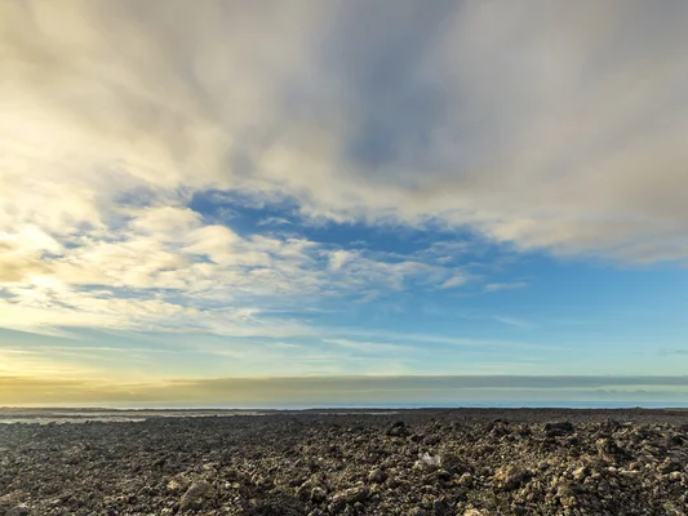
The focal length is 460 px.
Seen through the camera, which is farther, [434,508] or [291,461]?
[291,461]

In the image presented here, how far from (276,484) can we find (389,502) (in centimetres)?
384

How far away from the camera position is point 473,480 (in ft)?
42.0

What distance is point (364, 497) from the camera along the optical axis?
39.0 feet

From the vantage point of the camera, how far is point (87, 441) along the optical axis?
89.5ft

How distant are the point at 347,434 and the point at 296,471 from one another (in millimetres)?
7611

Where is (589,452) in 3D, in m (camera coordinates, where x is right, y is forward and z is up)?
(7.58, 14.09, -6.02)

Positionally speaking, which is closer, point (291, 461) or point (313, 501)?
point (313, 501)

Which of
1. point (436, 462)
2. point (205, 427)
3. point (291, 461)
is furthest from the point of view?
point (205, 427)

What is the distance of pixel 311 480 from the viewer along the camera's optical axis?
13.5 m

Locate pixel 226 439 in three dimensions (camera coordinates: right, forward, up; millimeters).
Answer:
(-6703, 26624, -10421)

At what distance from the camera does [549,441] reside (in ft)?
49.6

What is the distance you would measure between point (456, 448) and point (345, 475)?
15.1ft

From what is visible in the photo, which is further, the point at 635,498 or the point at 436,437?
the point at 436,437

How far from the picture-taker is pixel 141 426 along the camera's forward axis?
3609 centimetres

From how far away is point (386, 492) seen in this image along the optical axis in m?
12.2

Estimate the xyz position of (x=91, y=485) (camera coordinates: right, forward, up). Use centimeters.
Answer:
(-867, 1609, -785)

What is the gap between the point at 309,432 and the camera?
26.5m

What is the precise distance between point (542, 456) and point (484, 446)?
6.88 ft

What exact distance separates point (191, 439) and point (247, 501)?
16.6 metres

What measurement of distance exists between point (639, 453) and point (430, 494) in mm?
6971

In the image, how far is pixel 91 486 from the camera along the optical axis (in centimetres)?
1587

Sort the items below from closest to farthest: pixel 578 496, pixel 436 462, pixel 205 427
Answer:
pixel 578 496 → pixel 436 462 → pixel 205 427
